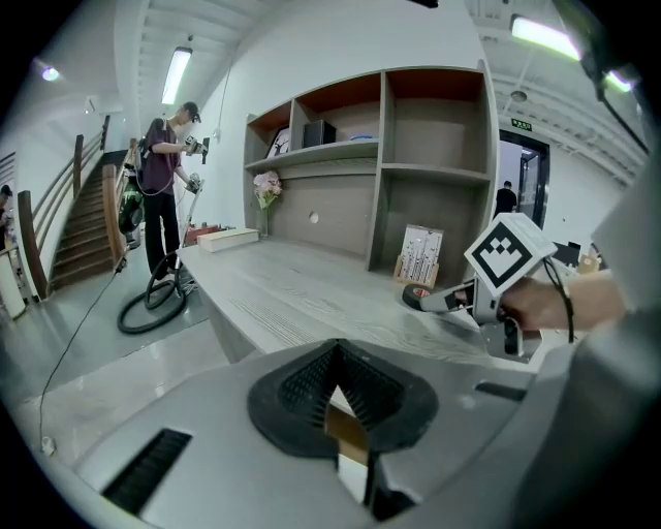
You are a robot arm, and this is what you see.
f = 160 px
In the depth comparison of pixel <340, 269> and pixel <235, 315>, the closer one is pixel <235, 315>.
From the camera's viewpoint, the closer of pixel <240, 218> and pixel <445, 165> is pixel <445, 165>.
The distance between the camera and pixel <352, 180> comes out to 49.8 centimetres.
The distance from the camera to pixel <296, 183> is 62.3 centimetres.
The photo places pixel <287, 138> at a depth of 53.5 centimetres.
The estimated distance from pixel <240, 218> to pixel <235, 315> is 111.9 centimetres.
